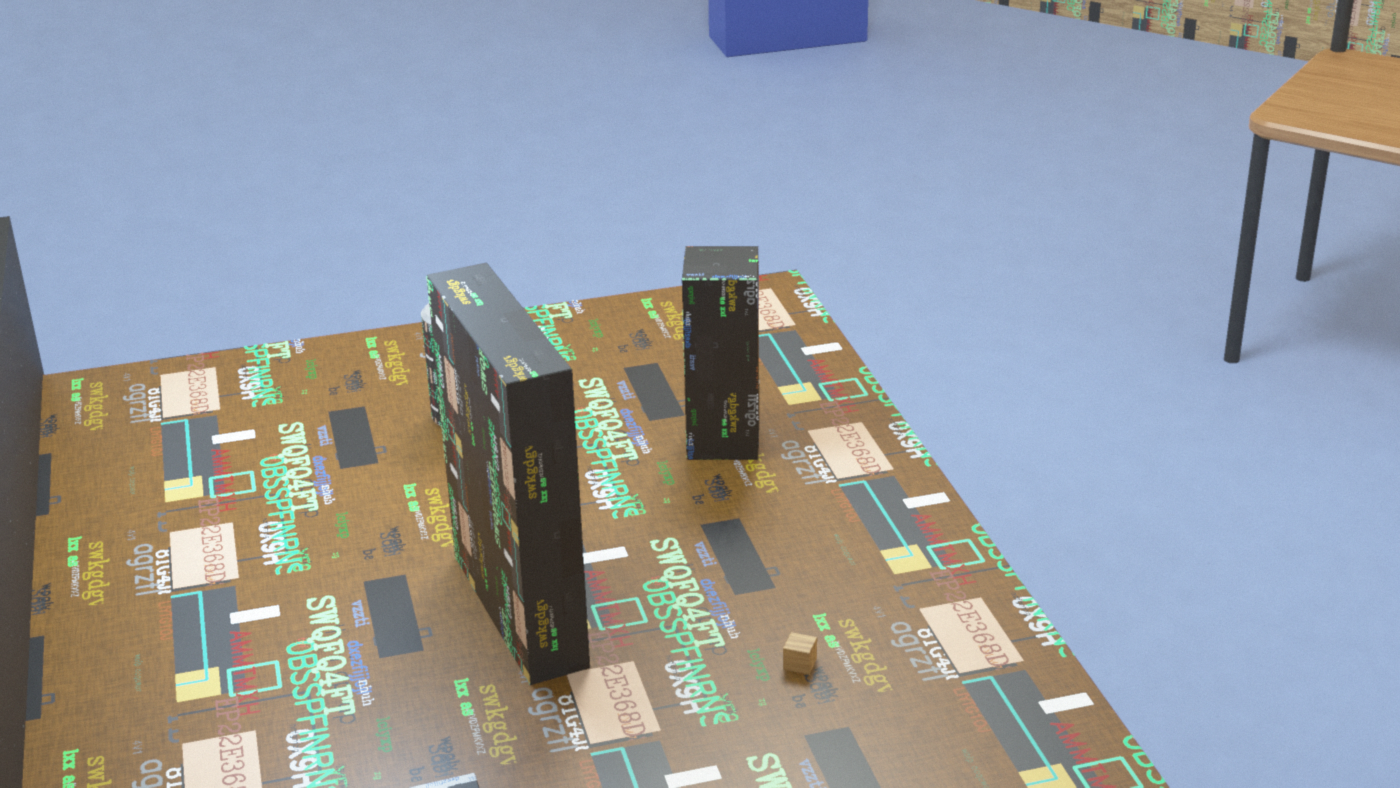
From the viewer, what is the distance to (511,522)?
1.48m

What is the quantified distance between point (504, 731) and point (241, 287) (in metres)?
2.42

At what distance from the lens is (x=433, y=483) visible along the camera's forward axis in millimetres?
1809

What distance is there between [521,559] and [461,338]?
17.9 cm

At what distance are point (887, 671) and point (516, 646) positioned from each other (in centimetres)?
30.1

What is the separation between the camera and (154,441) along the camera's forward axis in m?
1.89

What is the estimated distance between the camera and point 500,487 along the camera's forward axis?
148.8cm

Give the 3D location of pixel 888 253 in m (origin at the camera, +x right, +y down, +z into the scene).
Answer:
(0.375, -0.280, 3.822)

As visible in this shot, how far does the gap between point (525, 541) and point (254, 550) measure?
1.179 ft

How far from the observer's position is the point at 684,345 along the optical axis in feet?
5.82

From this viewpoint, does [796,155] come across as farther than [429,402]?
Yes

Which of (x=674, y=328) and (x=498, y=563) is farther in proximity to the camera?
(x=674, y=328)

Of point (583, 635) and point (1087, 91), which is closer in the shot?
point (583, 635)

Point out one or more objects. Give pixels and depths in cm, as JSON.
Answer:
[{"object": "cube", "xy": [800, 653], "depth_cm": 154.1}]

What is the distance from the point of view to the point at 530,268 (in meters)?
3.79

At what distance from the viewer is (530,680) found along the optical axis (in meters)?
1.54

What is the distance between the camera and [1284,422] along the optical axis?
323.2 centimetres

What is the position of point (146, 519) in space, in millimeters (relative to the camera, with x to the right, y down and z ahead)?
(-509, 115, 1765)
